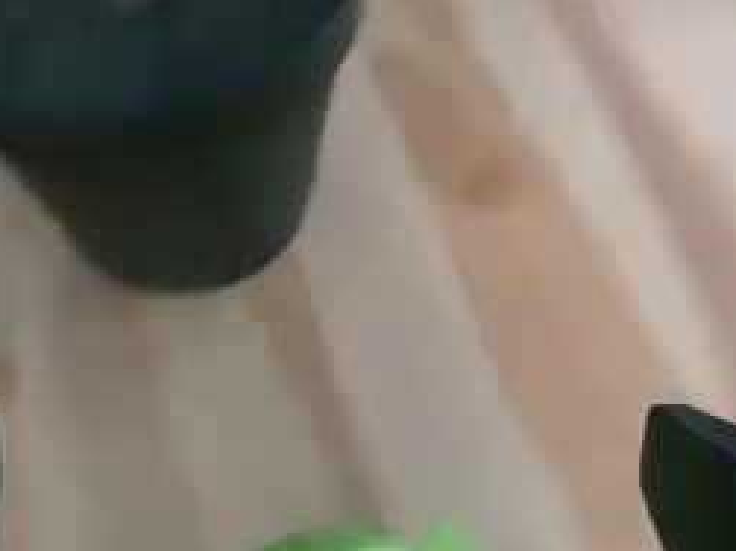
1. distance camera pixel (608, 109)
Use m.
It's 0.330 metres away.
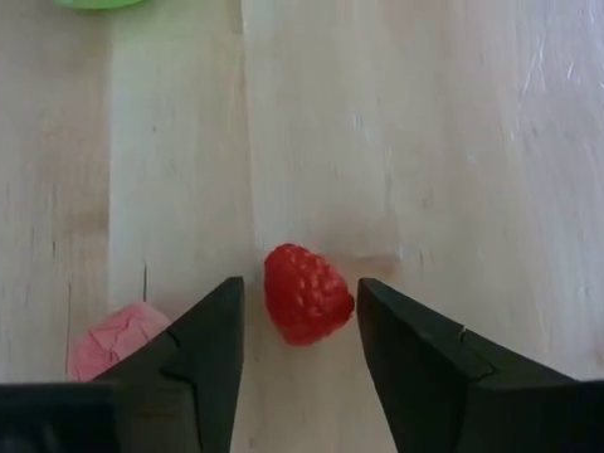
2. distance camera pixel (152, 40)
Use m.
It's 0.138 metres away.
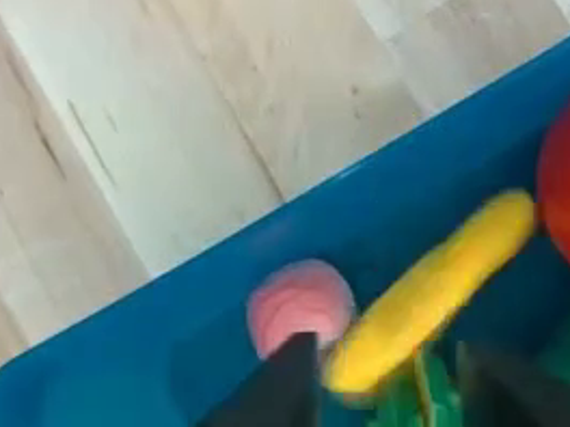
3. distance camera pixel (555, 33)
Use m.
It's 0.179 metres away.
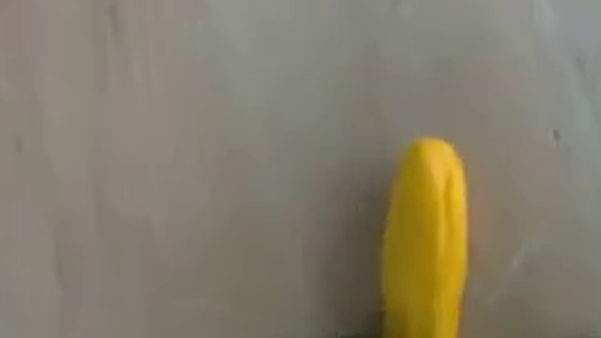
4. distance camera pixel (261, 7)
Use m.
It's 0.103 metres away.
